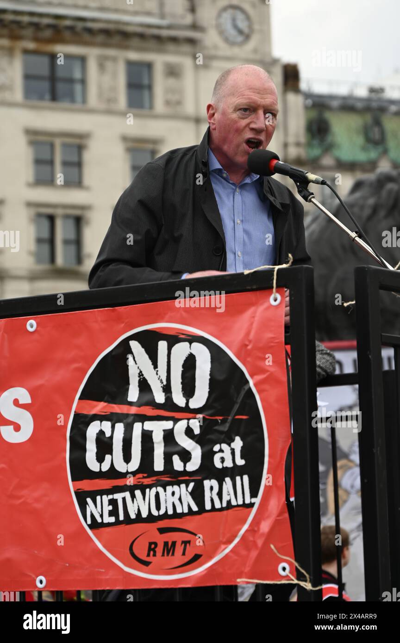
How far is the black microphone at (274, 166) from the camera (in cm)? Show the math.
Edges: (247, 164), (326, 182)
Real size across the line of sight ≈ 27.3 cm
Size in pixels = √((326 - 247)² + (182 - 164)²) = 81 px
Focal length ≈ 1930 px
Depth = focal length · real size / size in pixels = 1930 · 27.3 / 81 = 650.5 cm
